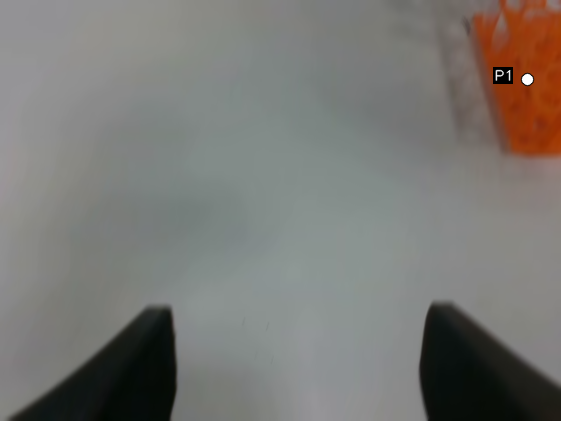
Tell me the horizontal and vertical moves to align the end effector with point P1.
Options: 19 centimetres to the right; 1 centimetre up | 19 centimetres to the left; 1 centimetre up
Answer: 19 centimetres to the right; 1 centimetre up
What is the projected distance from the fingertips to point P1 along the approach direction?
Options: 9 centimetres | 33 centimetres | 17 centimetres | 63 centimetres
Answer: 33 centimetres
